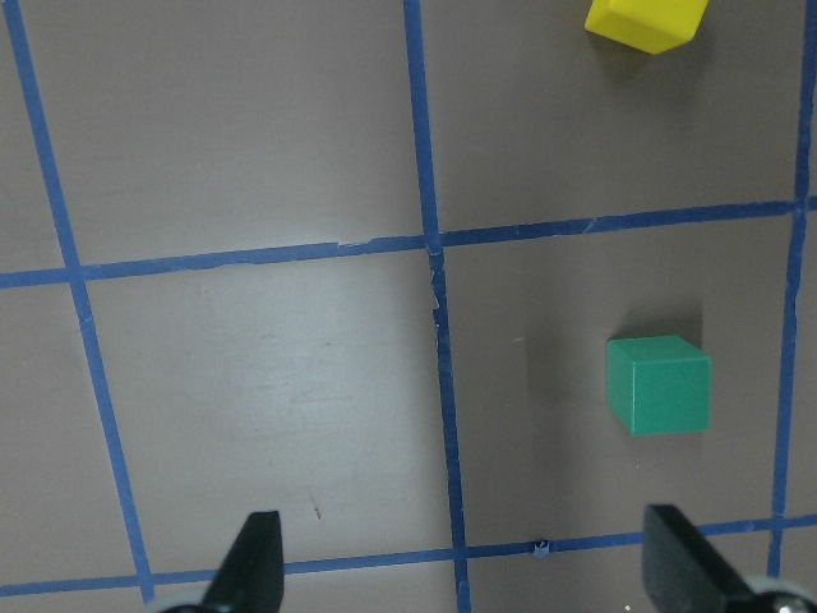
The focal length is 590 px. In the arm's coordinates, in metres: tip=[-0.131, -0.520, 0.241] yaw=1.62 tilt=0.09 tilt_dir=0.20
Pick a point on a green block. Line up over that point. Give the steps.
Green block: pixel (659, 376)
Where the gripper would land: (427, 320)
Offset right in the picture ≈ 0.140 m
Offset up in the picture ≈ -0.027 m
Picture right, in the arm's axes = (cos(yaw), sin(yaw)) = (cos(1.62), sin(1.62)) = (-0.049, 0.999)
Picture up, in the arm's axes = (-sin(yaw), cos(yaw)) = (-0.999, -0.049)
Move = offset right × picture right + offset up × picture up = 0.140 × (-0.049, 0.999) + (-0.027) × (-0.999, -0.049) = (0.020, 0.141) m
Goal = tip + move = (-0.131, -0.520) + (0.020, 0.141) = (-0.111, -0.379) m
Distance to move = √(0.020² + 0.141²) = 0.142 m
Lined up to begin with (within 0.02 m)? 0.142 ≥ 0.02, so no
